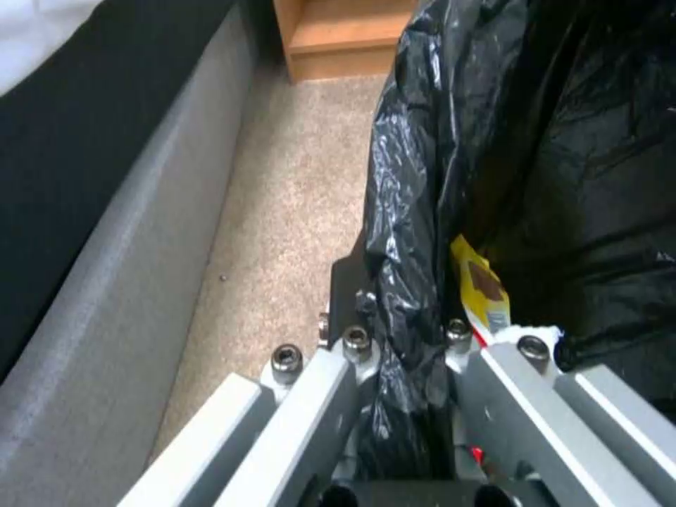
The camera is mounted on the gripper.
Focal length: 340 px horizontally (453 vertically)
### Give the depth of the point at (334, 232) relative to the camera. (Unit: cm) No need to be exact. Return JSON.
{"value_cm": 57}

### Tell which is farther away: the point at (421, 67) or the point at (304, 28). Return JSON.
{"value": "point at (304, 28)"}

### Please determine how far apart the point at (190, 174) and the point at (421, 67) are. (Unit: cm) No need to be exact. Return JSON.
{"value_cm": 48}

### If I drew a straight line from the point at (334, 232) to the point at (304, 28), how long would it be? (Unit: cm) No need to be exact. Return JSON.
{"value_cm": 43}

### distance from the point at (239, 199) to the point at (93, 415)? (Unit: cm) No need to be exact. Return JSON.
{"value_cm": 36}

### Which sits in front relative to the camera, the point at (239, 199) or the point at (84, 448)? Return JSON.
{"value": "point at (84, 448)"}

### Which of the point at (190, 174) and the point at (93, 415) is the camera farther from? Return JSON.
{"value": "point at (190, 174)"}

